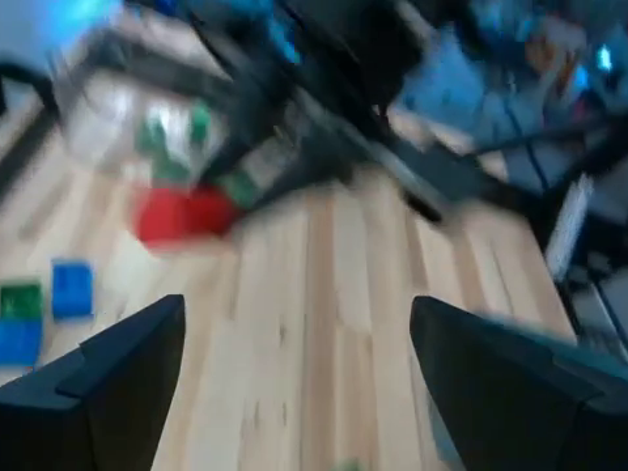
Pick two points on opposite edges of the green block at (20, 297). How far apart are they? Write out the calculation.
True span ≈ 3.1 cm
Edges: (20, 280), (20, 318)
Span in the image = 318 - 280 = 38 px
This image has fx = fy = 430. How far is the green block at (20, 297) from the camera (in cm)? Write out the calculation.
Distance = focal length · true span / span in the image = 430 · 3.1 / 38 = 35.1 cm
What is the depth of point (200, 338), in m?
0.39
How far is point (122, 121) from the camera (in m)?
0.53
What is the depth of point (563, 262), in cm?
64.3
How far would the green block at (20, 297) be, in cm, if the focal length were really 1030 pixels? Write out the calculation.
Distance = focal length · true span / span in the image = 1030 · 3.1 / 38 = 84.0 cm
